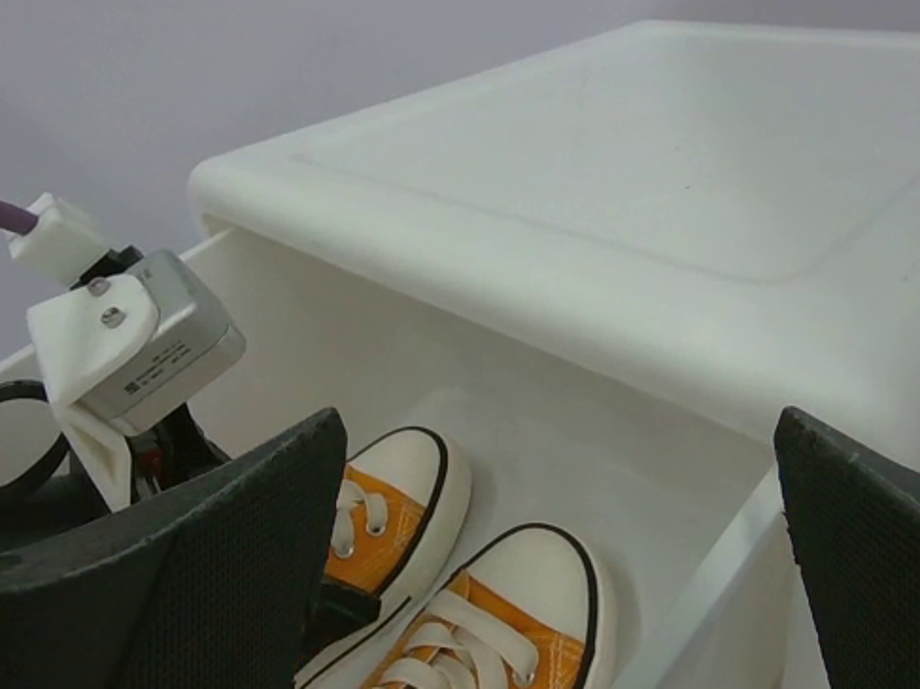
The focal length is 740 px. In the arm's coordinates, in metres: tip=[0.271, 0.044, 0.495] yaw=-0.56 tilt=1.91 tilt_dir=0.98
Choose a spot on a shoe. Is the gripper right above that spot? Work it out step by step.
Shoe: at (486, 686)
Where the gripper would land: (559, 459)
Offset right in the image ~ -0.041 m
Offset up in the image ~ 0.046 m (measured in the arm's xy plane; from this camera angle, the point appears below the landing spot)
Image right, in the arm's axes = (cos(yaw), sin(yaw)) = (cos(-0.56), sin(-0.56)) = (0.847, -0.531)
Image up, in the arm's axes = (-sin(yaw), cos(yaw)) = (0.531, 0.847)
Move = offset right * image right + offset up * image up = -0.041 * (0.847, -0.531) + 0.046 * (0.531, 0.847) = (-0.010, 0.061) m
New position = tip + move = (0.271, 0.044) + (-0.010, 0.061) = (0.261, 0.105) m
Distance to move = sqrt((-0.010)**2 + 0.061**2) = 0.062 m
Lined up (within 0.02 m)? 0.062 >= 0.02, so no
